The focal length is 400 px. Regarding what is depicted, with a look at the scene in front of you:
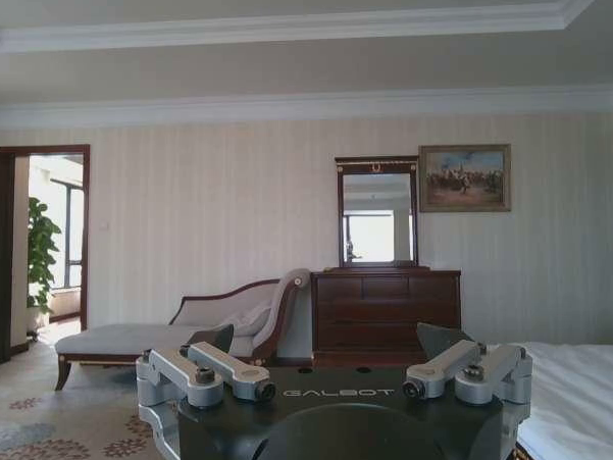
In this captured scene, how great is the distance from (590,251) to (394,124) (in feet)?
6.701

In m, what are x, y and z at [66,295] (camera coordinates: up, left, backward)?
(-0.741, 2.715, -4.494)

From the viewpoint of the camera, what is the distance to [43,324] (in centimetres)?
458.9

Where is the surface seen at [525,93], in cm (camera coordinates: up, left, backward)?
(122.4, -196.4, -361.7)

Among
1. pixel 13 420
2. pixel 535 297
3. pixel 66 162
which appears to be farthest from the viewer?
pixel 66 162

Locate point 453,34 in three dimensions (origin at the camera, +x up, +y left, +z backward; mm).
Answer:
(1323, -992, -2738)

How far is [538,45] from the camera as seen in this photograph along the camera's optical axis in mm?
2909

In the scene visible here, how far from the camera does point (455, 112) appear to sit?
3655 mm

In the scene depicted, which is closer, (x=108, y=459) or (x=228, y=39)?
(x=108, y=459)

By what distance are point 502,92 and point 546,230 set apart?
1.289 m

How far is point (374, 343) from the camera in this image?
10.033ft

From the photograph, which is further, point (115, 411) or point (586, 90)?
point (586, 90)

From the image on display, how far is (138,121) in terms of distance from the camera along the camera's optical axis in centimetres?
375.9

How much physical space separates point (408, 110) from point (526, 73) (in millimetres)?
977

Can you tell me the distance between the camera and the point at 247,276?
3.631m

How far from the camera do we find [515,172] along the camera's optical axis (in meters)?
3.591

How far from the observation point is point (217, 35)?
2.702 m

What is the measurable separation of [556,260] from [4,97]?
5085 mm

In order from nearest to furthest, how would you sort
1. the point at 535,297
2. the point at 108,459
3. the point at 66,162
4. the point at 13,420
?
1. the point at 108,459
2. the point at 13,420
3. the point at 535,297
4. the point at 66,162

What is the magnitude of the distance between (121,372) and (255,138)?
236.0 centimetres

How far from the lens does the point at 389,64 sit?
3.137m

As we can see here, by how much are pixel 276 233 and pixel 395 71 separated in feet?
5.493
